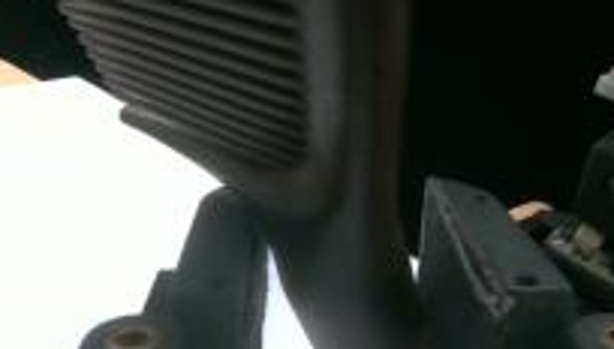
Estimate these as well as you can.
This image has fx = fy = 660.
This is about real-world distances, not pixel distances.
Measured point to point, pixel column 501, row 163 and pixel column 567, row 163 are 0.083 m apart.
Pixel column 567, row 163 lies at roughly 0.858 m from the camera.
Pixel column 173, row 22 lies at roughly 0.074 m from the camera.
Relative to the camera, pixel column 401, row 308 sits at a depth of 0.094 m.
From the viewpoint of this photo, pixel column 278, row 13 is 0.066 m away.
Of pixel column 16, row 49 and pixel column 46, row 157, the camera is closer to pixel column 46, row 157.
